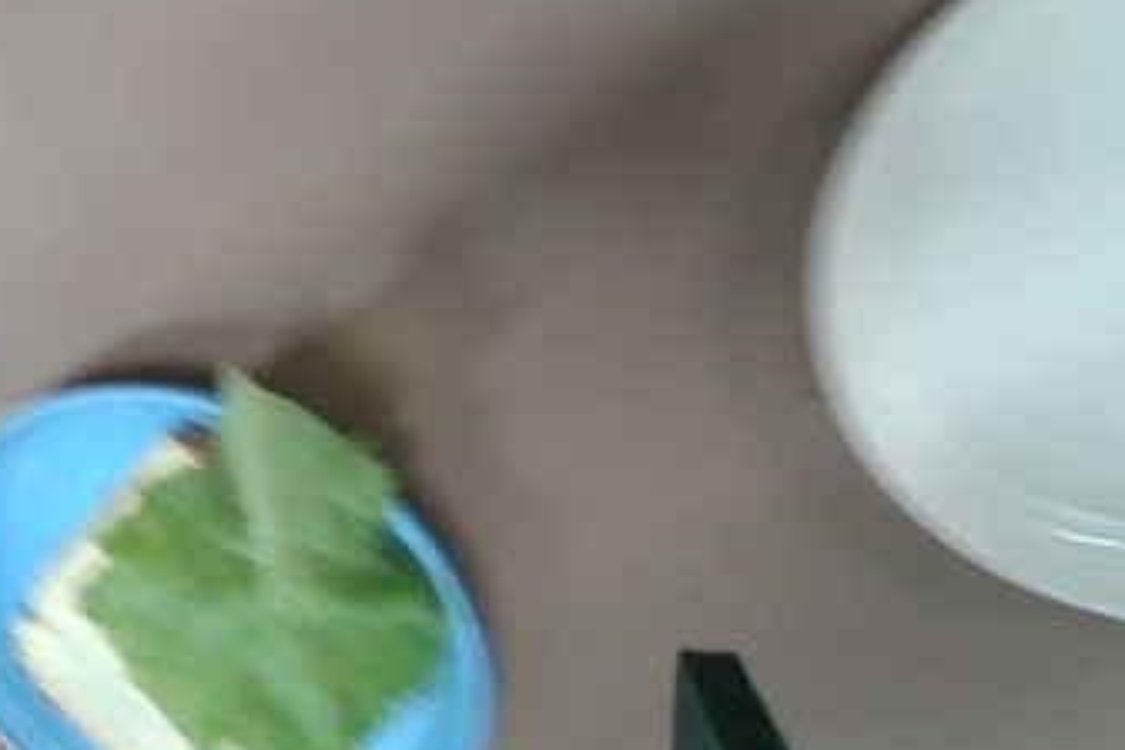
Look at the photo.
Compared with 0.3 m, is the leaf narrower? Write 1 for yes and 0 for no.
1
Considering only horizontal position, should the leaf be moved right or left to be centred in the frame?
right
